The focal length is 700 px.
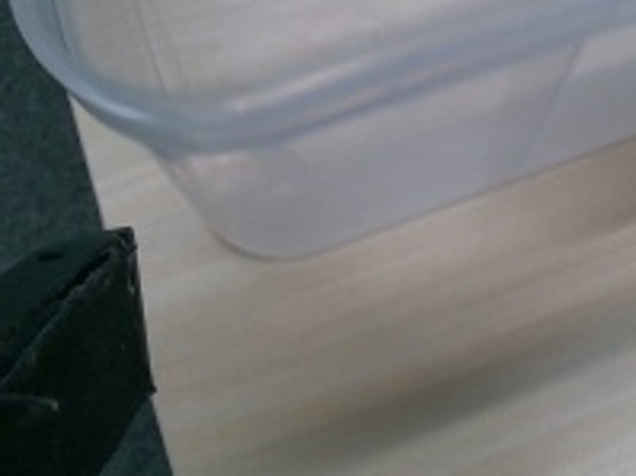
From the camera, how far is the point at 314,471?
0.643 ft

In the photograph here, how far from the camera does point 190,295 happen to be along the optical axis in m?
0.214

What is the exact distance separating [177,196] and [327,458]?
0.091 meters

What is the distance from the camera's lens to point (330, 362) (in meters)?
0.204

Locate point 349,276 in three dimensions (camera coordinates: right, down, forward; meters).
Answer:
(0.010, 0.012, 0.211)

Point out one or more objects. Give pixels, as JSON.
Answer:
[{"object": "clear plastic tiered box", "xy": [429, 27]}]

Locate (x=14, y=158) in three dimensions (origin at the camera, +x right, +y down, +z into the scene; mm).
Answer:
(-378, -102, 935)

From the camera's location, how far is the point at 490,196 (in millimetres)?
215

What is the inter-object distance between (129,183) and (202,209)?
0.125 ft

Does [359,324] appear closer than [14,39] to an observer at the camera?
Yes

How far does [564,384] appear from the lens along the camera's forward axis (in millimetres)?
197

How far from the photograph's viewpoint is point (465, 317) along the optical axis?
0.671ft

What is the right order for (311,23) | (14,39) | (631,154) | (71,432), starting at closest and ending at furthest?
(71,432)
(631,154)
(311,23)
(14,39)

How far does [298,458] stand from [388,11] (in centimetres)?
14.8

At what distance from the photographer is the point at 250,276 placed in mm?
213

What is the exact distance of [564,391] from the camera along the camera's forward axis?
0.643ft

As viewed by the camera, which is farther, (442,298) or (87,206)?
(87,206)

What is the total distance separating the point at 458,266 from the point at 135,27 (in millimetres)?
135
